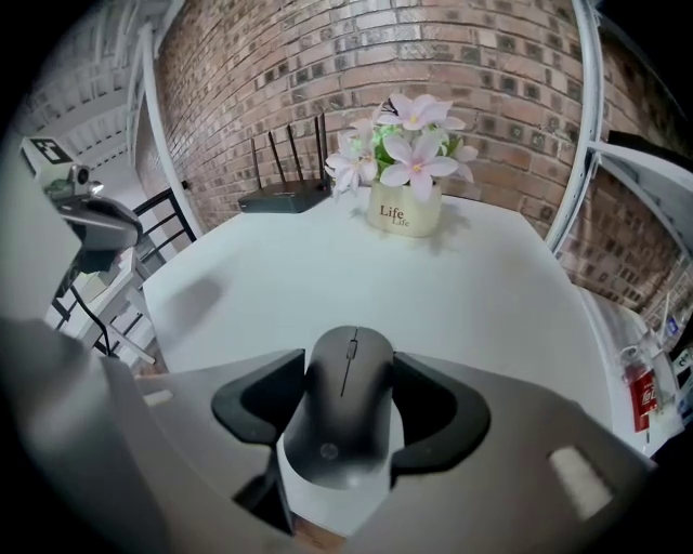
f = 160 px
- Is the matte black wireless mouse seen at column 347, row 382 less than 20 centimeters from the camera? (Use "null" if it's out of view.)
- yes
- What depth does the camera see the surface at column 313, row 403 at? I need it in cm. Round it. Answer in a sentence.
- The camera is 9 centimeters from the surface at column 313, row 403.
